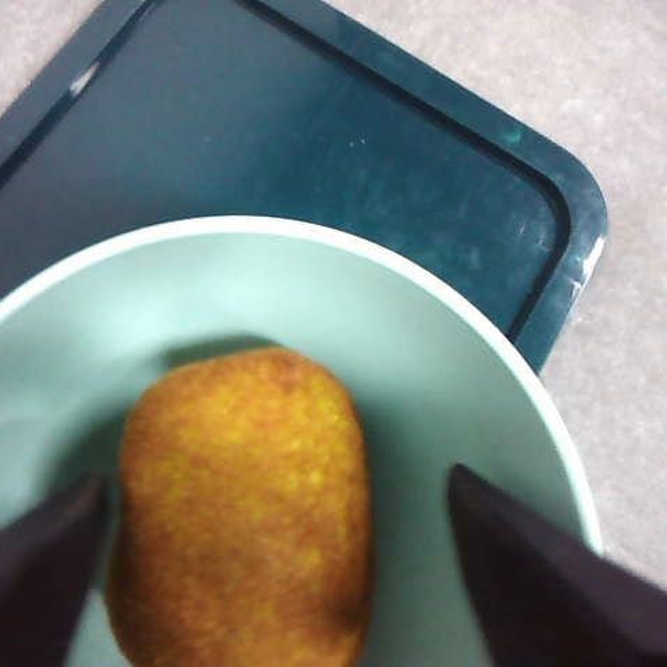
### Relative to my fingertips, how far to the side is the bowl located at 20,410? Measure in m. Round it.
left: 0.05 m

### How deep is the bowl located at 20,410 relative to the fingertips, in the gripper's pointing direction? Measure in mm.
9 mm

